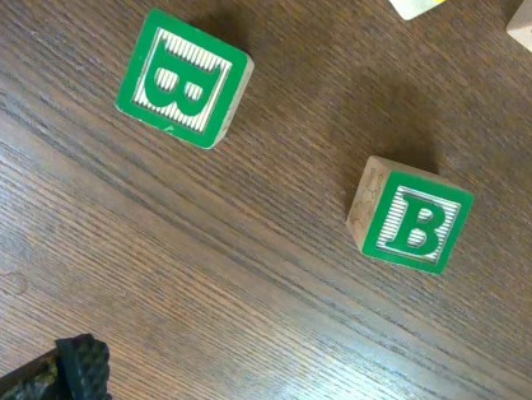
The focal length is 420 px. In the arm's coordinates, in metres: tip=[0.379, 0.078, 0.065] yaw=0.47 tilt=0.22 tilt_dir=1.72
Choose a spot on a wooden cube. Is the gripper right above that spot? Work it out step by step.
Wooden cube: at (410, 0)
Where the gripper would land: (296, 249)
Offset right in the picture ~ 0.035 m
Offset up in the picture ~ 0.089 m
Picture right, in the arm's axes = (cos(yaw), sin(yaw)) = (cos(0.47), sin(0.47)) = (0.892, 0.453)
Picture up, in the arm's axes = (-sin(yaw), cos(yaw)) = (-0.453, 0.892)
Move = offset right * picture right + offset up * picture up = 0.035 * (0.892, 0.453) + 0.089 * (-0.453, 0.892) = (-0.009, 0.095) m
New position = tip + move = (0.379, 0.078) + (-0.009, 0.095) = (0.370, 0.173) m
Distance to move = sqrt((-0.009)**2 + 0.095**2) = 0.095 m
Lined up (within 0.02 m)? 0.095 >= 0.02, so no
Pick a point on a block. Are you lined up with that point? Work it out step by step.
Block: at (190, 70)
Where the gripper would land: (296, 249)
Offset right in the picture ~ -0.032 m
Offset up in the picture ~ 0.065 m
Picture right, in the arm's axes = (cos(yaw), sin(yaw)) = (cos(0.47), sin(0.47)) = (0.892, 0.453)
Picture up, in the arm's axes = (-sin(yaw), cos(yaw)) = (-0.453, 0.892)
Move = offset right * picture right + offset up * picture up = -0.032 * (0.892, 0.453) + 0.065 * (-0.453, 0.892) = (-0.058, 0.043) m
New position = tip + move = (0.379, 0.078) + (-0.058, 0.043) = (0.321, 0.121) m
Distance to move = sqrt((-0.058)**2 + 0.043**2) = 0.072 m
Lined up (within 0.02 m)? 0.072 >= 0.02, so no
